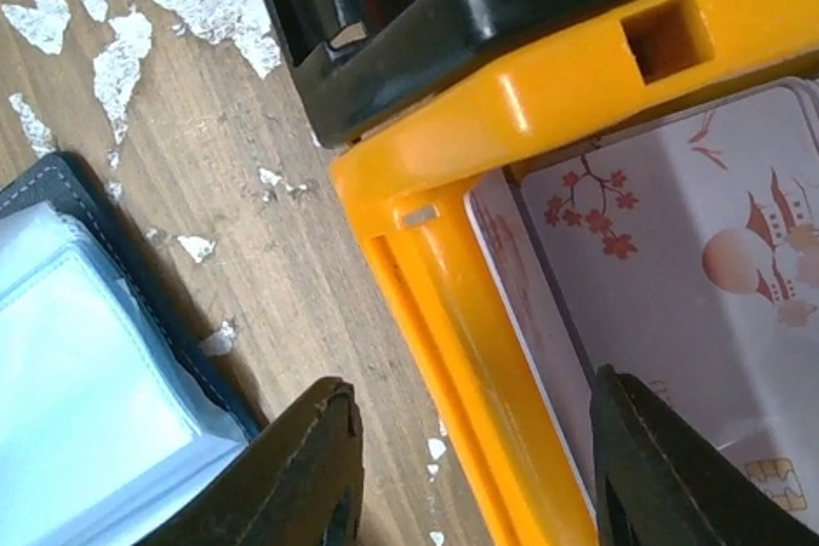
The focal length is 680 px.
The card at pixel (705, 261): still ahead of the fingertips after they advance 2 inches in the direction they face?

no

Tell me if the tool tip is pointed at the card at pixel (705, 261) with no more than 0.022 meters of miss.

no

